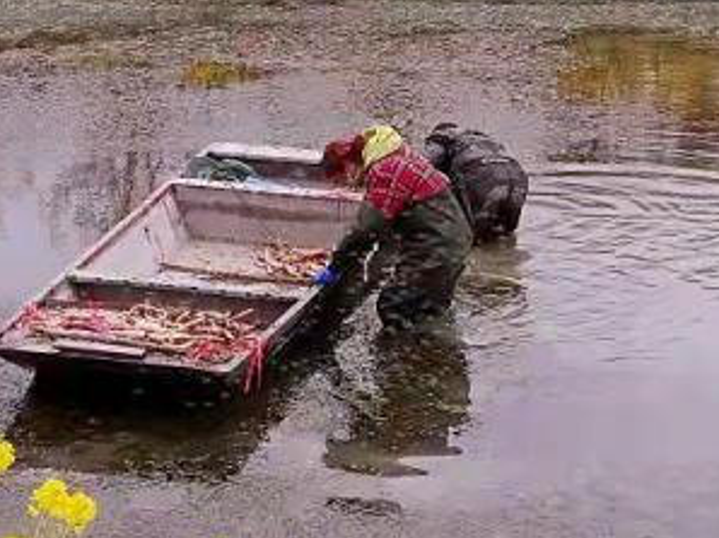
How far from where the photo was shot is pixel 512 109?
15.2 meters

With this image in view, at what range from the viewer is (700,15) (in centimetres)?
1938

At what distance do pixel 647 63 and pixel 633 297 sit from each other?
6.84 meters

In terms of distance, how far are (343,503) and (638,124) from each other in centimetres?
717

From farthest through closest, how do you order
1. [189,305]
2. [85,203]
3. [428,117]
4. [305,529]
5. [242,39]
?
[242,39] → [428,117] → [85,203] → [189,305] → [305,529]

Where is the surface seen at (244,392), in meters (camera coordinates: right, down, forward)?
(-0.52, 0.56, 8.87)

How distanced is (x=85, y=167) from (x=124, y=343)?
183 inches

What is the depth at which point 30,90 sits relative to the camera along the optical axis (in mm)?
15804

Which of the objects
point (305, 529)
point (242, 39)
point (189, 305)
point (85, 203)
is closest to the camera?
point (305, 529)

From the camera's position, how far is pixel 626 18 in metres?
19.3

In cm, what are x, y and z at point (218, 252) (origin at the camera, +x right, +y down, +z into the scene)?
(-80, -10, 1105)

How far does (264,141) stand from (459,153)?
9.09ft

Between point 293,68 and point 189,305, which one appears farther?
point 293,68

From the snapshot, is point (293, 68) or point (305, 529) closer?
point (305, 529)

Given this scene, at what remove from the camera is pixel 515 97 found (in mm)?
15641

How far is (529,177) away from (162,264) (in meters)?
3.28

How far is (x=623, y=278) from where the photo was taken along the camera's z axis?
10.9 meters

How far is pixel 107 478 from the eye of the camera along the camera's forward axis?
8286 millimetres

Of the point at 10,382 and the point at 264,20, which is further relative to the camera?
the point at 264,20

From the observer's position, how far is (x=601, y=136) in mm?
14244

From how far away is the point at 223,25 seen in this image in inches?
738

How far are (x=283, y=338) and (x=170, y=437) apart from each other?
2.69 feet

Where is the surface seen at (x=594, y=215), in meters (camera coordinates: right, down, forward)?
(1.45, -0.33, 12.13)
